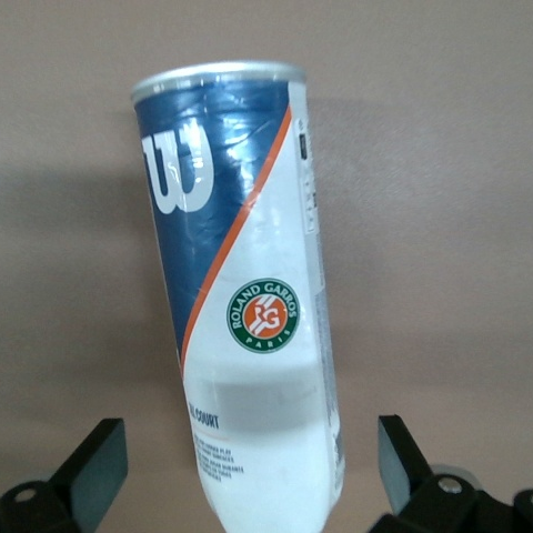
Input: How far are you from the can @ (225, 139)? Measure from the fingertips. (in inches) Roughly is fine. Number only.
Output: 4
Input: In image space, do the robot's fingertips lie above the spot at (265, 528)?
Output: yes
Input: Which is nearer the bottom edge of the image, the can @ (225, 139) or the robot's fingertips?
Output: the robot's fingertips
